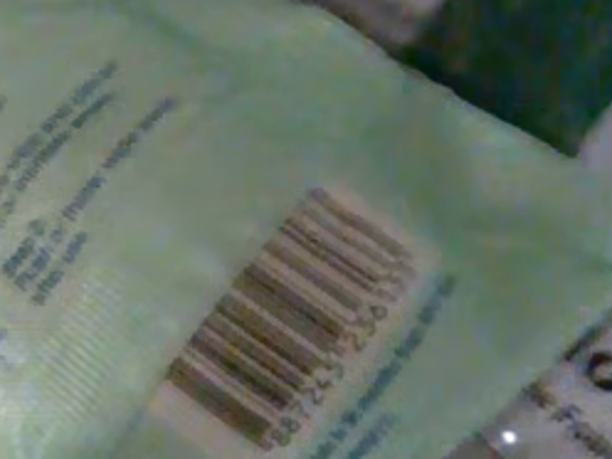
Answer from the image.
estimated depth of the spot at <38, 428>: 8 centimetres
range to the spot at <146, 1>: 9 centimetres
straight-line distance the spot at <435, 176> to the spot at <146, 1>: 4 centimetres
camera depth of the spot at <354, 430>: 8 centimetres
